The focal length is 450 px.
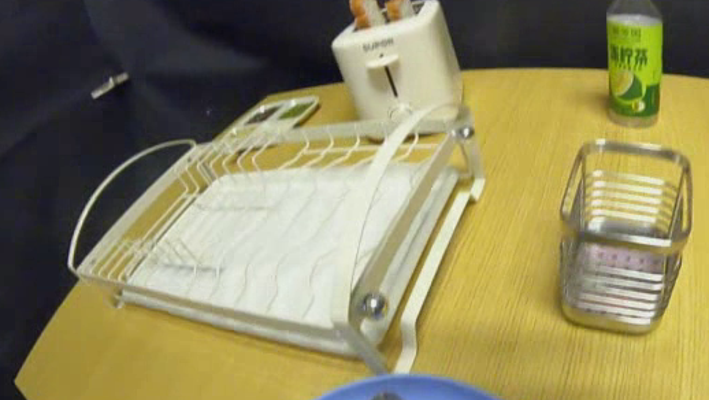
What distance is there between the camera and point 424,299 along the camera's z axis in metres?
0.318

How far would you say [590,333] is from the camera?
23.8cm

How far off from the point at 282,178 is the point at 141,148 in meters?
0.695

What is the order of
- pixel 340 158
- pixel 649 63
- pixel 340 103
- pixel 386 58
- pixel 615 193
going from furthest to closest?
pixel 340 103
pixel 340 158
pixel 386 58
pixel 649 63
pixel 615 193

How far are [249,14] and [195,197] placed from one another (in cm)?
50.1

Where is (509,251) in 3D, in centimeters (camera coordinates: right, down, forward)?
(11.9, 4.4, 32.9)

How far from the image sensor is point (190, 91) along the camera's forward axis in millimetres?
1052

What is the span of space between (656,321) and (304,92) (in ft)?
2.533

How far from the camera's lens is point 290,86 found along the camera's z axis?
96.4 cm

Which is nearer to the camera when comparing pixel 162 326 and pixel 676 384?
pixel 676 384

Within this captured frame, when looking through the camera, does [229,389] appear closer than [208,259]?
Yes

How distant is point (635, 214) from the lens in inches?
10.56

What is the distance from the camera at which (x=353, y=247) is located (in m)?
0.221

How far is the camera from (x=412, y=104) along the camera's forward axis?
1.657 feet

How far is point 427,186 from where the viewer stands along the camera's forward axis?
0.322 metres

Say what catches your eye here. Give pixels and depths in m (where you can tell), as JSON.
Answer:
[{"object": "white toaster", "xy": [396, 65], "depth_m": 0.477}, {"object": "phone", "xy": [278, 114], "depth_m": 0.761}, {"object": "white wire dish rack", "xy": [285, 228]}, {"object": "green drink bottle", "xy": [633, 51], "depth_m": 0.372}, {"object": "metal mesh basket", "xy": [626, 234]}]

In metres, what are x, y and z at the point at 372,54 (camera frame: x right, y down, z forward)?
(0.010, -0.184, 0.474)

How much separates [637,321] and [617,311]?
1.4cm
